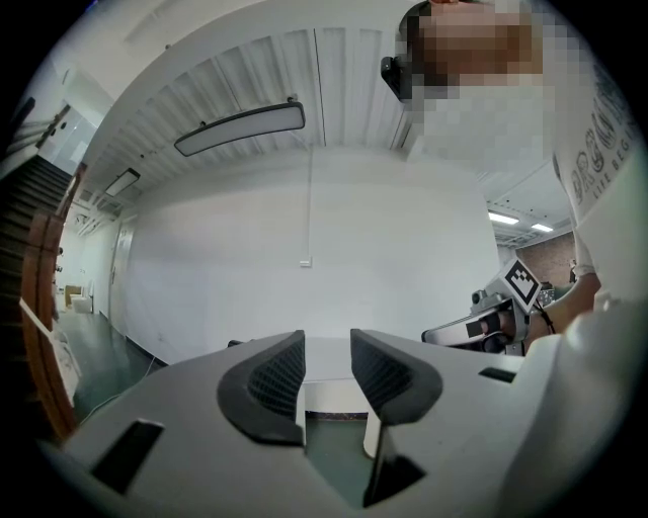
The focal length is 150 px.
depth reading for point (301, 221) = 1.26m
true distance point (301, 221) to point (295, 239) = 0.17m
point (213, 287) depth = 1.21m
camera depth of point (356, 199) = 1.27m
